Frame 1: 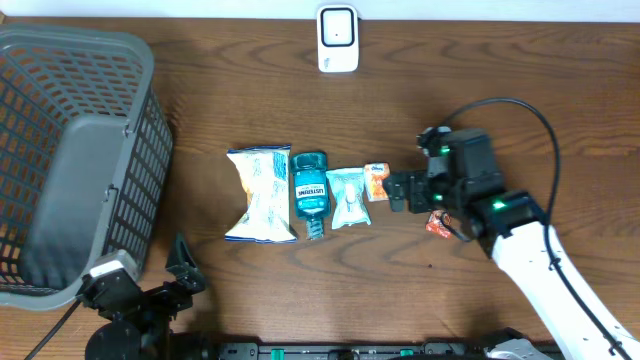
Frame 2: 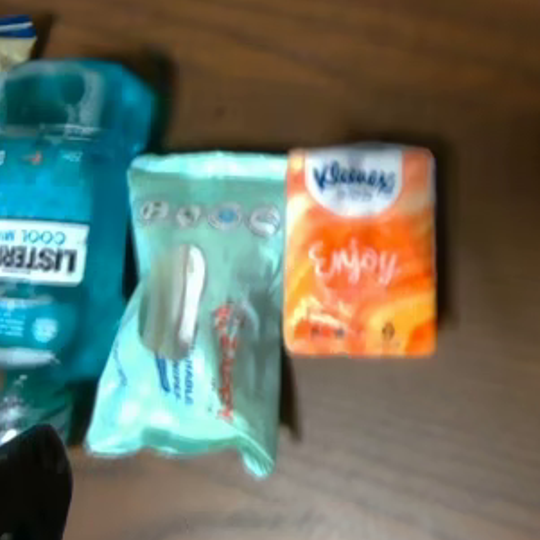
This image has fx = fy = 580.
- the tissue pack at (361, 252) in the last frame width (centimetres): 5.3
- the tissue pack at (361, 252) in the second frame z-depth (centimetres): 20.4
